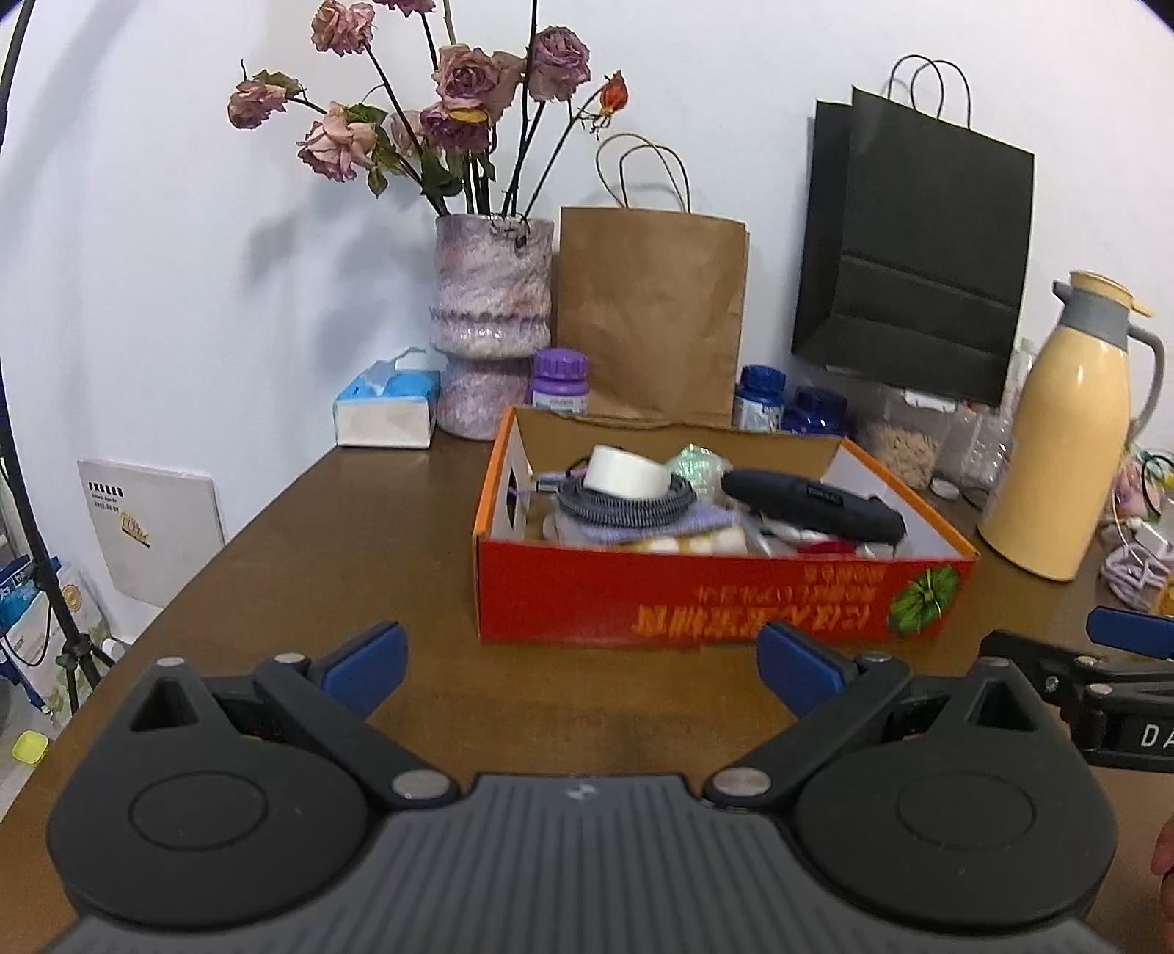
Which of these two is further from the camera: the cardboard box at pixel 540,591, the vase at pixel 491,312? Answer: The vase.
distance from the vase at pixel 491,312 to the cardboard box at pixel 540,591? Measure in cm. Answer: It comes to 32.8 centimetres.
Let's figure out how wide the tape roll is. Measure in cm. Answer: My estimate is 2.8 centimetres.
Could a parallel gripper set to 27 centimetres close around the vase at pixel 491,312? Answer: yes
Give me the depth of the tape roll. Measure in cm. Answer: About 32.5 centimetres.
